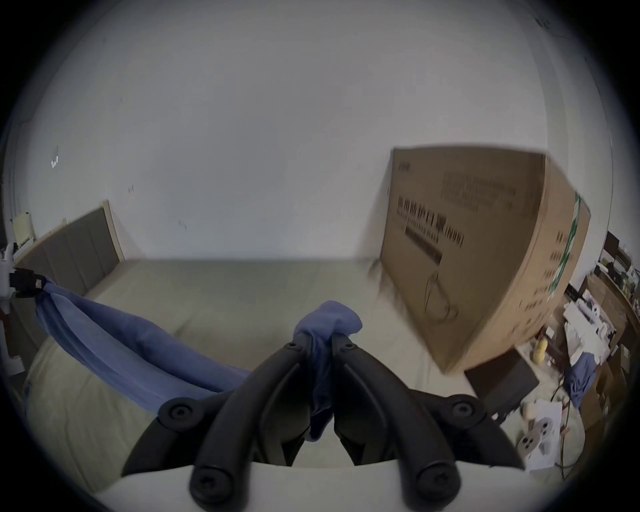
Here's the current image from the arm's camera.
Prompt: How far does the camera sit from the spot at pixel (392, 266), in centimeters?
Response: The spot at pixel (392, 266) sits about 70.3 cm away.

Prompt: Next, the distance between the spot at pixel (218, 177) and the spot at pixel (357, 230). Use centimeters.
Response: The distance is about 62.3 cm.

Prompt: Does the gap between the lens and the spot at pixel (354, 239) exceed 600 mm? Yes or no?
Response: yes

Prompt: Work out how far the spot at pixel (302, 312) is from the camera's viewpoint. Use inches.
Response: The depth is 20.8 in.

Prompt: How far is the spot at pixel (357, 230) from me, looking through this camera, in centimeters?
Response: The camera is 79.9 cm from the spot at pixel (357, 230).

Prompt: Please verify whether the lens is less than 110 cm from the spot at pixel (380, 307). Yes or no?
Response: yes

